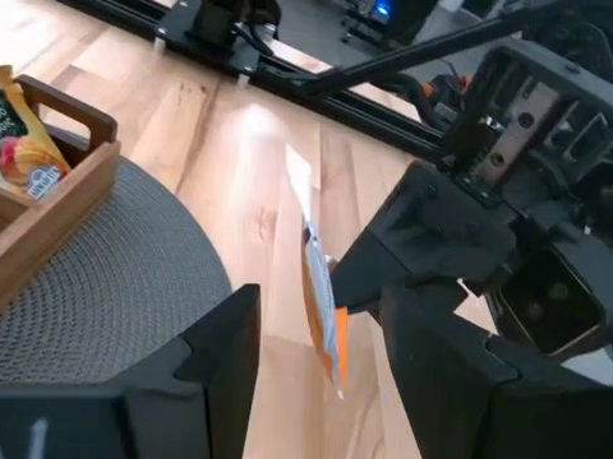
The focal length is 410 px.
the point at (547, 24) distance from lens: 23.3cm
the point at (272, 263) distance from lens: 34.2cm
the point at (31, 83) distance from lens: 25.4cm
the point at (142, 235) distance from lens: 29.8cm
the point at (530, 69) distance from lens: 16.2cm
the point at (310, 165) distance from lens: 46.9cm
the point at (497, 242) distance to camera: 18.1cm
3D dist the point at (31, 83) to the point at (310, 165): 28.2cm
